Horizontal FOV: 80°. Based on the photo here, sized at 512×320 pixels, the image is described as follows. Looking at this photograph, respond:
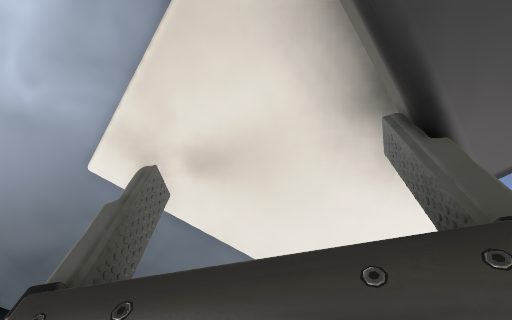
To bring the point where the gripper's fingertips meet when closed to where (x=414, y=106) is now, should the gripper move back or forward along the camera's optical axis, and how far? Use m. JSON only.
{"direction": "back", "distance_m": 0.038}

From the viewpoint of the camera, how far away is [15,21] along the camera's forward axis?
0.147 metres

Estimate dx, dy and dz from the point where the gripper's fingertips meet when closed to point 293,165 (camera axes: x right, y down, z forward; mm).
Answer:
(16, 4, 21)

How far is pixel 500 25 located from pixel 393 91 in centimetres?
3.9

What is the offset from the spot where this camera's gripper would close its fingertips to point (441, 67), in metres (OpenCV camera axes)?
(0.056, -0.030, -0.051)

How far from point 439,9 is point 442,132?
4.4cm

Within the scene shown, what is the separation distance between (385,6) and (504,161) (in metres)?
0.077

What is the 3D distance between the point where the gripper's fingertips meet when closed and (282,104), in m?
0.029

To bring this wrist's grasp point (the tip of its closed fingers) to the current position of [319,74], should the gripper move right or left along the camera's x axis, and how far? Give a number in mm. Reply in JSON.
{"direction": "right", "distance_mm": 25}

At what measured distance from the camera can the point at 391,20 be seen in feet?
0.318

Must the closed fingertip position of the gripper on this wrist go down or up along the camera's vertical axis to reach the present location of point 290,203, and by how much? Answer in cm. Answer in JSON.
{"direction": "down", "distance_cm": 2.7}

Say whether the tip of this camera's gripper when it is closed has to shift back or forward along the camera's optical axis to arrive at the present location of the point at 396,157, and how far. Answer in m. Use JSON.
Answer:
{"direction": "back", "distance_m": 0.024}

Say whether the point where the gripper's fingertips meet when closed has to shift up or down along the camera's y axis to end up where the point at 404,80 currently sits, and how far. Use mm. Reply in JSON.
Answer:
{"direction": "up", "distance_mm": 28}

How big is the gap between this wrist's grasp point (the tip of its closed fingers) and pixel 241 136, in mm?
23

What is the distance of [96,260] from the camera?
0.101 meters

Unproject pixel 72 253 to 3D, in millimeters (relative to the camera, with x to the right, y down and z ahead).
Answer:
(-63, 32, 106)

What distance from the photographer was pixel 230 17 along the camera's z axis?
13.8 centimetres

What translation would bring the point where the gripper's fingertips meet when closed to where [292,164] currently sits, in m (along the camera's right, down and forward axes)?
(0.015, 0.003, 0.021)

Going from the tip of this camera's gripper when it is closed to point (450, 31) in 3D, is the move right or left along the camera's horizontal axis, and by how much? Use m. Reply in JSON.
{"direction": "right", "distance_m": 0.055}

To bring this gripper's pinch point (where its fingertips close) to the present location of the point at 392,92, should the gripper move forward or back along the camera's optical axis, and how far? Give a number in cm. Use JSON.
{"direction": "back", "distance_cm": 2.3}
